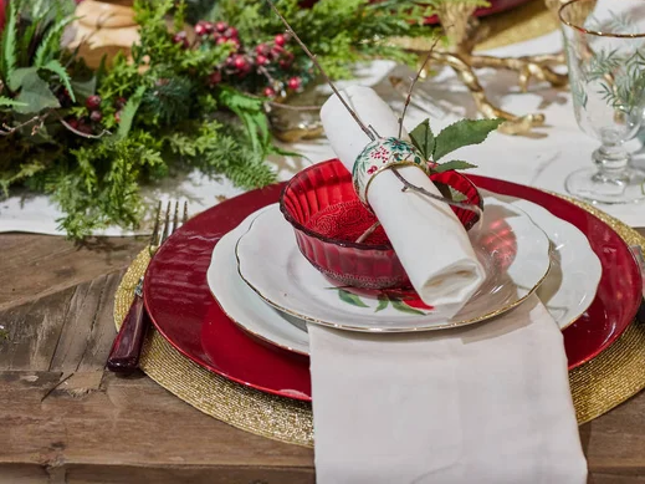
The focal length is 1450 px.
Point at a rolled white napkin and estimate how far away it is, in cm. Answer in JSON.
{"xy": [405, 210], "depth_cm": 89.7}
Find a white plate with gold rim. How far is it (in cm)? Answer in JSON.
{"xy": [293, 336], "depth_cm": 91.5}
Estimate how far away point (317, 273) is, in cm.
96.0
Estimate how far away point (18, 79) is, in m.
1.176
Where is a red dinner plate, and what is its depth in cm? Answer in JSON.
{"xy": [290, 370], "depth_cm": 91.1}
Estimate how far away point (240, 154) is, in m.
1.224
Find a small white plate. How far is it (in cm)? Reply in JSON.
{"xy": [385, 309], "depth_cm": 91.4}
